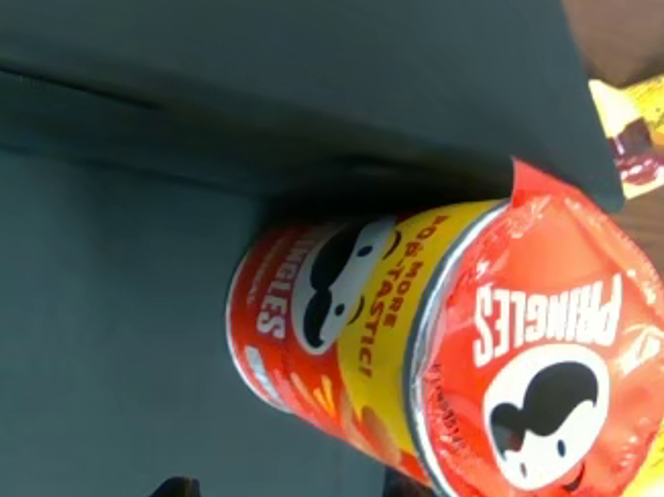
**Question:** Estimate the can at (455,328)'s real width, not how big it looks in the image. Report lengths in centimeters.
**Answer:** 7 centimeters

